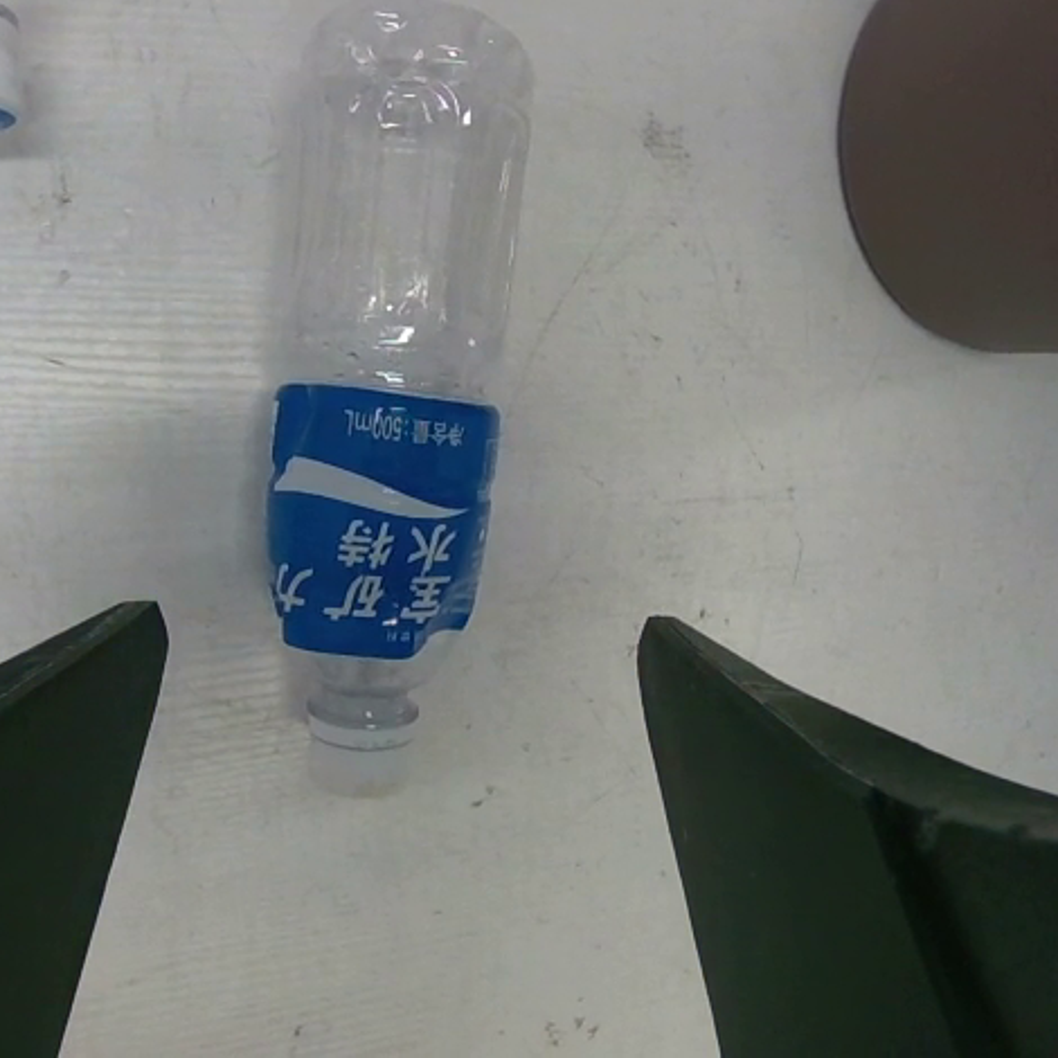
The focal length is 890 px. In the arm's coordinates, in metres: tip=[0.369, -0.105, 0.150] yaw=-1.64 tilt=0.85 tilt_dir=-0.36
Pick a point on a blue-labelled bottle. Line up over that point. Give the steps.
Blue-labelled bottle: pixel (415, 102)
Going straight down, the gripper lands at: (317, 571)
Gap right in the picture ≈ 0.025 m
Gap up in the picture ≈ 0.117 m
Picture right, in the arm's axes = (cos(yaw), sin(yaw)) = (cos(-1.64), sin(-1.64)) = (-0.069, -0.998)
Picture up, in the arm's axes = (-sin(yaw), cos(yaw)) = (0.998, -0.069)
Move = gap right · picture right + gap up · picture up = 0.025 · (-0.069, -0.998) + 0.117 · (0.998, -0.069) = (0.115, -0.033) m
Target = tip + move = (0.369, -0.105) + (0.115, -0.033) = (0.484, -0.138) m
Length of the move = √(0.115² + (-0.033)²) = 0.120 m
Lined up before the move (within 0.02 m)? 0.120 ≥ 0.02, so no
